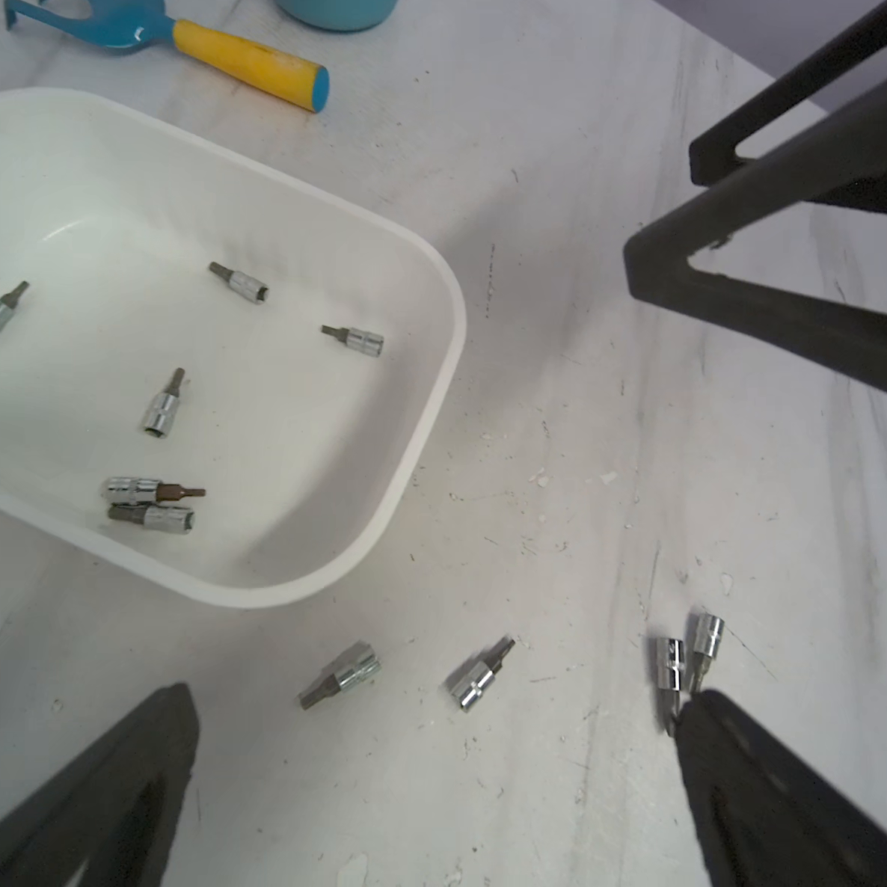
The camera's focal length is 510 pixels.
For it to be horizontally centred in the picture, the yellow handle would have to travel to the right.
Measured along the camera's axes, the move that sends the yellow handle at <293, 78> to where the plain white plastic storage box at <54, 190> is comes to 0.10 m to the left, 0.10 m down and 0.07 m back.
